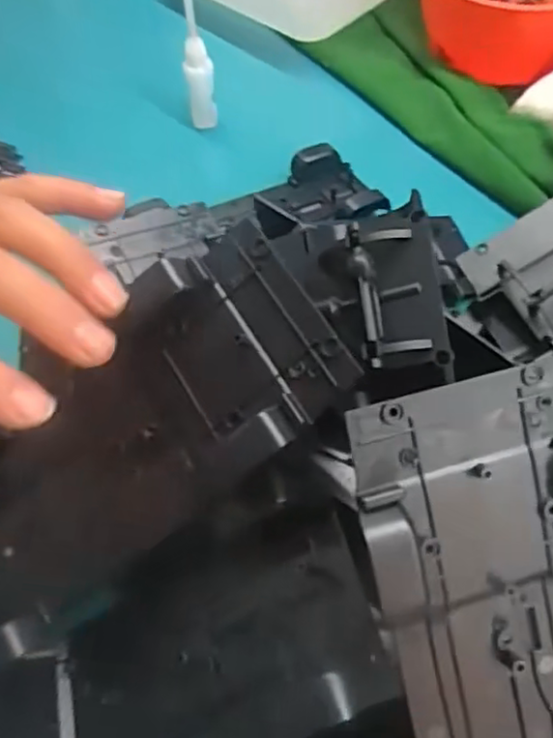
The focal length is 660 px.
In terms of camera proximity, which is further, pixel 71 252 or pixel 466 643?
pixel 71 252

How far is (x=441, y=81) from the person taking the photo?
1.730 feet

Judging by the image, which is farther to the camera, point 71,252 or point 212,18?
point 212,18

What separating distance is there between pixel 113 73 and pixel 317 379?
2.258 ft

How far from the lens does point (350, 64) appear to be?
22.47 inches

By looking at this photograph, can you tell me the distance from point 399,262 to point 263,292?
0.05 meters

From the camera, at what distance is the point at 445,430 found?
18.5 centimetres

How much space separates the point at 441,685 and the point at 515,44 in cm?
53.4

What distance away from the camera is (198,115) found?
52.5cm

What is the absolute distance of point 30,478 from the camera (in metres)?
0.27

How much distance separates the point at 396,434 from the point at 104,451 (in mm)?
118

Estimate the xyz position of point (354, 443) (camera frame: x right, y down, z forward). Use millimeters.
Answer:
(22, 21, 181)

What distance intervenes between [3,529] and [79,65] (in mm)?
692

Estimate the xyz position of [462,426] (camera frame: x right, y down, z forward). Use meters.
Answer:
(0.054, 0.016, 0.186)

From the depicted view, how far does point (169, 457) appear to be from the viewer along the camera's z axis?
0.24 metres

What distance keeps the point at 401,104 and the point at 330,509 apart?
1.320 feet

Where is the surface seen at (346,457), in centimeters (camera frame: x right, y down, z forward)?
(2.6, 3.2, 24.0)

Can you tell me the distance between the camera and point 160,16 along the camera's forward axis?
2.238 ft

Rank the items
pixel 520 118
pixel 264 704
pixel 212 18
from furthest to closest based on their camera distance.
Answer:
pixel 212 18 → pixel 520 118 → pixel 264 704

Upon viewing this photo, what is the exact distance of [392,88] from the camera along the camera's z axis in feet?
1.77

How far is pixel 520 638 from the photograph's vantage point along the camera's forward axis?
0.20m

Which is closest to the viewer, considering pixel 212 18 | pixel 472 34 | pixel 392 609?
pixel 392 609
